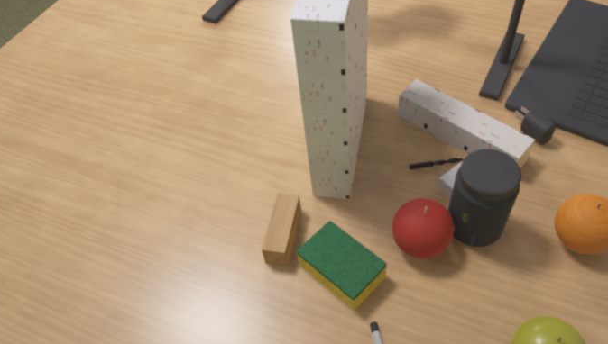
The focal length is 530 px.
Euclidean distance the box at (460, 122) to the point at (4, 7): 230.9 cm
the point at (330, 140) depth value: 61.0 cm
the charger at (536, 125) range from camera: 70.8 cm
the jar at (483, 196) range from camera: 55.6 cm
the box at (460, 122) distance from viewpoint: 70.8 cm
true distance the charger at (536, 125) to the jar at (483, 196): 21.6 cm
